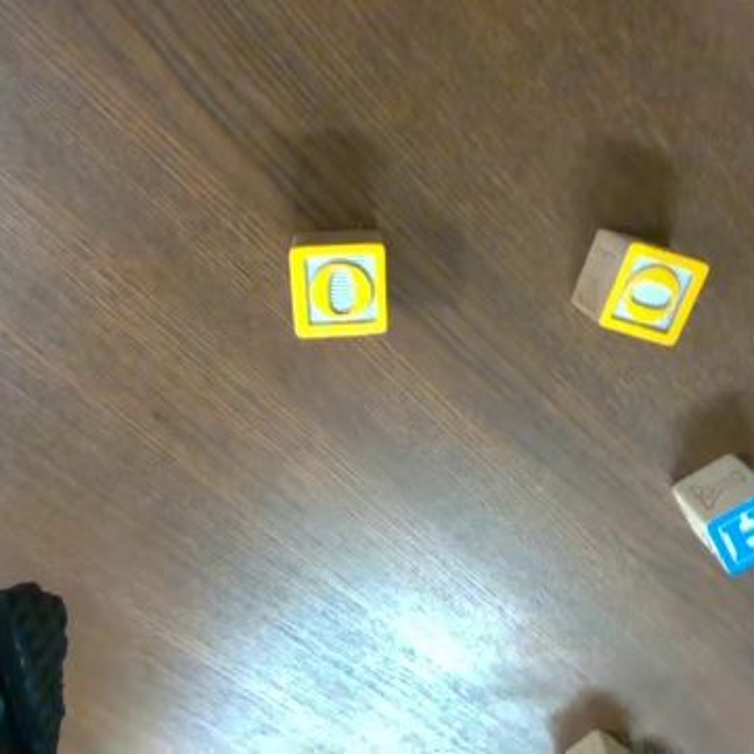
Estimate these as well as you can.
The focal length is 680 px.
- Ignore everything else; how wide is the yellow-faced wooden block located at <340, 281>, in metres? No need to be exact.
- Something like 0.03 m.
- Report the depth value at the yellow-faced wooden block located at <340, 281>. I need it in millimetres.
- 219 mm.
